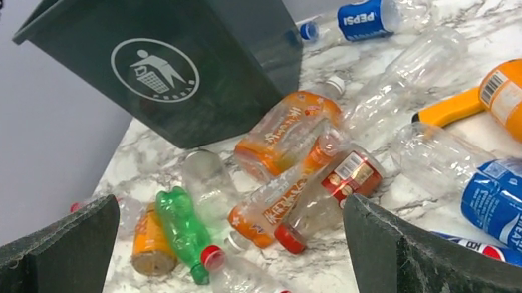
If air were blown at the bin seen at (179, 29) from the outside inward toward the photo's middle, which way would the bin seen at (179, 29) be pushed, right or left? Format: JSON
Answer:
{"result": "right"}
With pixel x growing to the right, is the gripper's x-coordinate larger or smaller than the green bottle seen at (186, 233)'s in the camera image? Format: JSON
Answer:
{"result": "larger"}
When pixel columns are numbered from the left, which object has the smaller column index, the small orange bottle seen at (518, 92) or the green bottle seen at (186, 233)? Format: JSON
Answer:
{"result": "the green bottle"}
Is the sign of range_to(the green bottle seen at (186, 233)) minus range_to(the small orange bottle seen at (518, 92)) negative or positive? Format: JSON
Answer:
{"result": "positive"}
